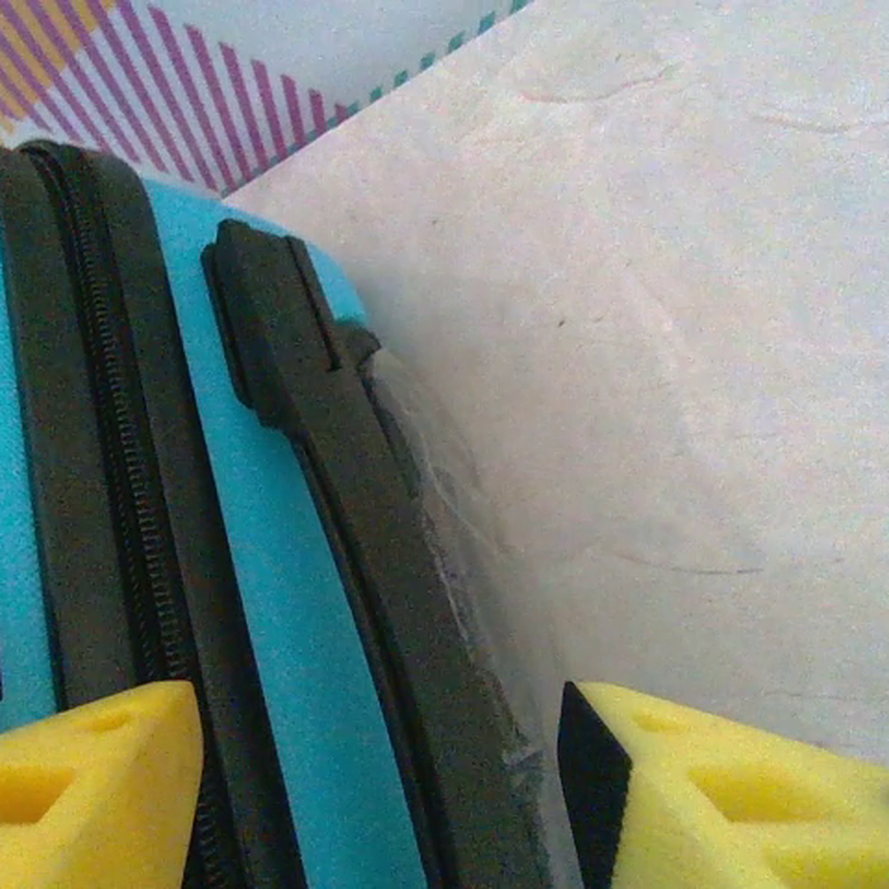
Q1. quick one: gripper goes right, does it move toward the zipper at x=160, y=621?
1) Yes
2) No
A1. 2

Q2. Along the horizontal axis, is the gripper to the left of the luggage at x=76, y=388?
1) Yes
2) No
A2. 2

